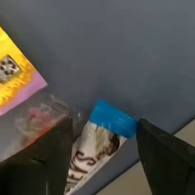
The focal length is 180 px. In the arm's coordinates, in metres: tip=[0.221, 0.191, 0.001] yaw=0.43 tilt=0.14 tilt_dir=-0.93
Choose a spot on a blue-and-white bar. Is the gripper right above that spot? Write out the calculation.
Blue-and-white bar: at (96, 144)
Where the gripper would land: (107, 124)
Error right in the picture ~ -0.007 m
Error up in the picture ~ -0.003 m
Picture right, in the arm's axes = (cos(yaw), sin(yaw)) = (cos(0.43), sin(0.43)) = (0.909, 0.417)
Picture up, in the arm's axes = (-sin(yaw), cos(yaw)) = (-0.417, 0.909)
Move = error right * picture right + error up * picture up = -0.007 * (0.909, 0.417) + (-0.003) * (-0.417, 0.909) = (-0.005, -0.006) m
Target = tip + move = (0.221, 0.191) + (-0.005, -0.006) = (0.216, 0.185) m
Length of the move = sqrt((-0.005)**2 + (-0.006)**2) = 0.008 m
Lined up (within 0.02 m)? 0.008 < 0.02, so yes
